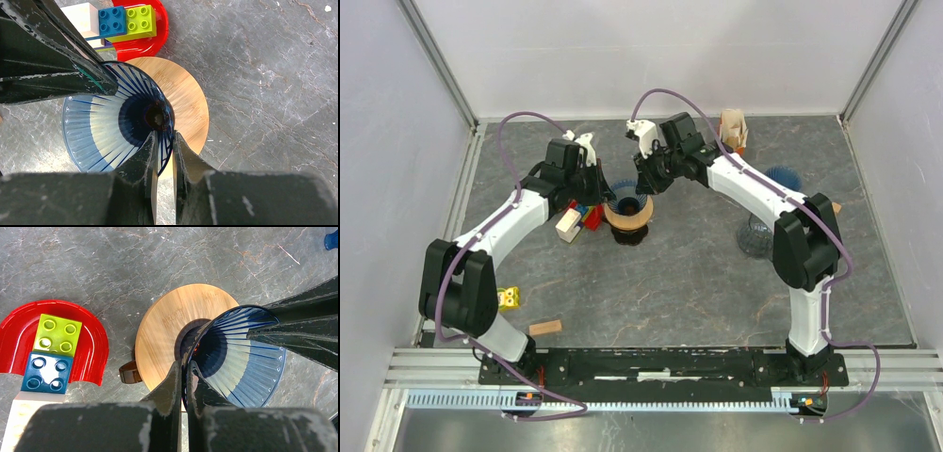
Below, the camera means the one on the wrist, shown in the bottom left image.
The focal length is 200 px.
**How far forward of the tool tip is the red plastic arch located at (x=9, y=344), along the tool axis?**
About 1.3 inches

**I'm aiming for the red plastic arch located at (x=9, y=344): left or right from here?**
Left

